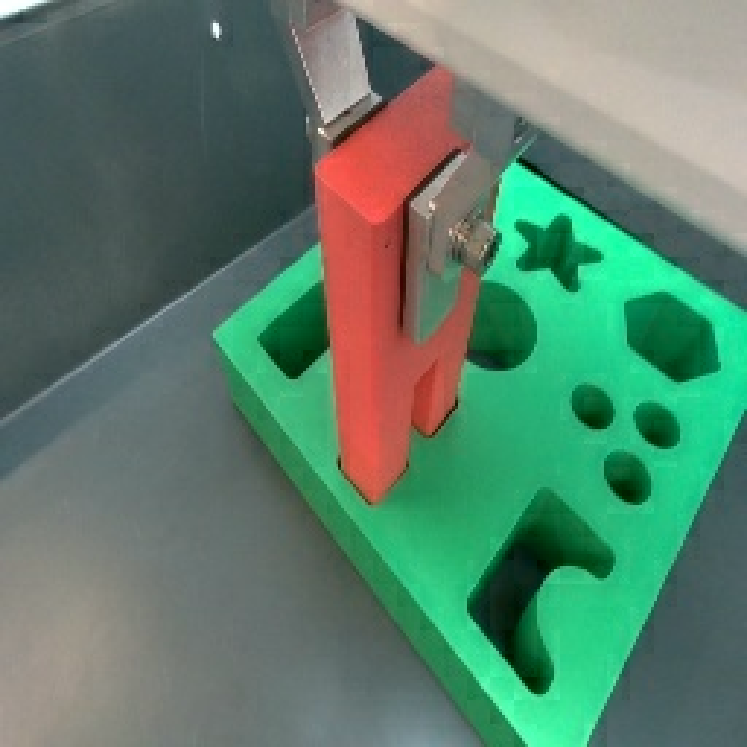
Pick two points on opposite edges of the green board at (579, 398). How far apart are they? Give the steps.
Actual span ≈ 23.6 cm
Edge pixels: (357, 564), (715, 297)
Span in the image = sqrt((715 - 357)^2 + (564 - 297)^2) = 447 px
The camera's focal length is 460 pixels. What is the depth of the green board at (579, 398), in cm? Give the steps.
Depth = focal length * actual span / span in the image = 460 * 23.6 / 447 = 24.3 cm
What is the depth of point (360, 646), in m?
0.227
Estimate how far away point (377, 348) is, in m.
0.141
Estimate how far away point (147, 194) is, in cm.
30.8
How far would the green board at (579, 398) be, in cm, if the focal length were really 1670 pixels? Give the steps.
Depth = focal length * actual span / span in the image = 1670 * 23.6 / 447 = 88.2 cm
